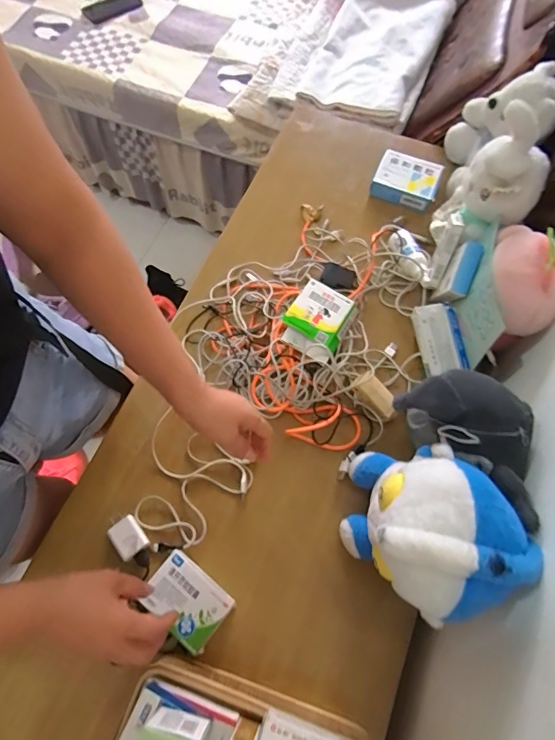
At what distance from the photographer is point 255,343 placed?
685mm

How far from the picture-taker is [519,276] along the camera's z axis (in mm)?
546

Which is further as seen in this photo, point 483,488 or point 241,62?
point 241,62

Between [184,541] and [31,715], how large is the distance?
0.816ft

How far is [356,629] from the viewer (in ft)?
1.80

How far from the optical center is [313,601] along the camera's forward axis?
568 mm

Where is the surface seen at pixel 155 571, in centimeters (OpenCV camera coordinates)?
(-15.9, 26.2, 56.8)

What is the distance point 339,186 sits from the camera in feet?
2.73

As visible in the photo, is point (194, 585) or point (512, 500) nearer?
point (512, 500)

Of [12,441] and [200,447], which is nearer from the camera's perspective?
[12,441]

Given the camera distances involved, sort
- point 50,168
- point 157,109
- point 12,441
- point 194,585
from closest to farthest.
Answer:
1. point 50,168
2. point 12,441
3. point 194,585
4. point 157,109

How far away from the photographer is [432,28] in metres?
0.99

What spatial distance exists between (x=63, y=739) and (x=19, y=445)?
37.2 centimetres

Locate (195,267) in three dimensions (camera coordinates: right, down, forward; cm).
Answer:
(-28.5, -35.4, 151.1)

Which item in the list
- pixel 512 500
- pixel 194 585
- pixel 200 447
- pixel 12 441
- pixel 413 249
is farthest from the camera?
pixel 413 249

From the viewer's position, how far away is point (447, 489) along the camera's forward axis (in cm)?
40.9

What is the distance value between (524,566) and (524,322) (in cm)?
31.1

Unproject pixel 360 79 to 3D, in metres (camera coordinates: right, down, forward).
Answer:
(0.179, -0.627, 0.942)

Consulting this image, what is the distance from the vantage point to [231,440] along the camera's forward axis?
1.579 ft

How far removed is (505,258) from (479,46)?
0.56 meters

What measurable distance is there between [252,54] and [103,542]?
3.885 feet

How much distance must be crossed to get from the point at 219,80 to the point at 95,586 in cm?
116.3

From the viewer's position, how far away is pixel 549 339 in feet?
1.90
